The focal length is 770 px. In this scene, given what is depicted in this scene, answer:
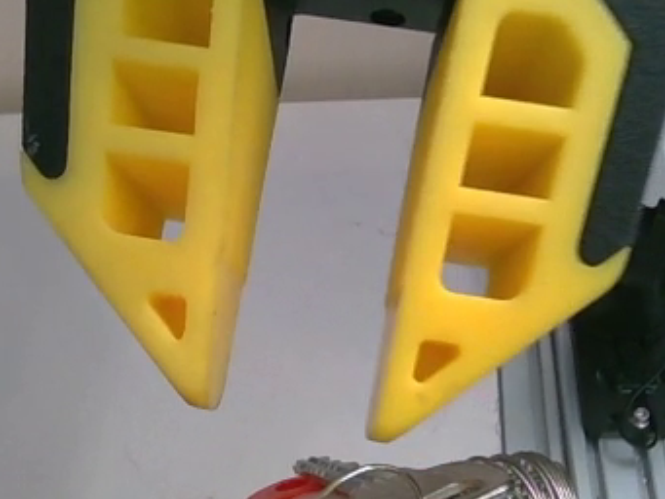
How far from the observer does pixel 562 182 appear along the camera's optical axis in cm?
9.1

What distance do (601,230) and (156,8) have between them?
0.201 feet

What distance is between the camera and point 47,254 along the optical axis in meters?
0.693

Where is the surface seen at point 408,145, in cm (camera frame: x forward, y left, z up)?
(74.3, -7.2, 10.0)

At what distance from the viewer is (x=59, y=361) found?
60.7 cm

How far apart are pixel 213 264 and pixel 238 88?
0.88 inches

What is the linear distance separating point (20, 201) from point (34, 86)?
0.710m

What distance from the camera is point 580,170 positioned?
9.1 cm

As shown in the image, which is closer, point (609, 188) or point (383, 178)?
point (609, 188)

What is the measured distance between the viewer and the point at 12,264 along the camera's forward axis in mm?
689

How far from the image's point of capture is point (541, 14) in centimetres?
8.9

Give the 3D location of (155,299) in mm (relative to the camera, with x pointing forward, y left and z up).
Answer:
(98, 23, -6)

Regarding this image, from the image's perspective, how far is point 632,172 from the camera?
92mm

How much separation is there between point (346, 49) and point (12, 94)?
39.5cm

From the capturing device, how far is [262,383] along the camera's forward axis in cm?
57.4

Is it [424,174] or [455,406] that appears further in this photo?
[455,406]

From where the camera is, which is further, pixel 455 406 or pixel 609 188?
pixel 455 406
